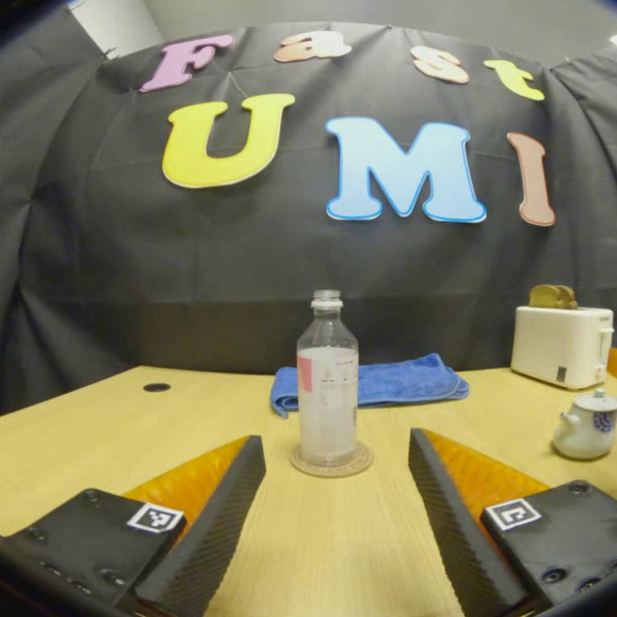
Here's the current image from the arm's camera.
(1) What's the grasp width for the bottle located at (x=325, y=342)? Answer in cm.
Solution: around 5.9 cm
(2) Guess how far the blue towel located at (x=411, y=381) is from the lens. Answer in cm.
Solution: around 54.0 cm
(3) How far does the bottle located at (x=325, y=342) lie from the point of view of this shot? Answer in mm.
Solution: around 296 mm
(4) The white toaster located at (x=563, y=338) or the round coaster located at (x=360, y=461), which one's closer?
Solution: the round coaster
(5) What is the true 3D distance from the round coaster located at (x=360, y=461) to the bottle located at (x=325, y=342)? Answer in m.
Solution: around 0.162 m
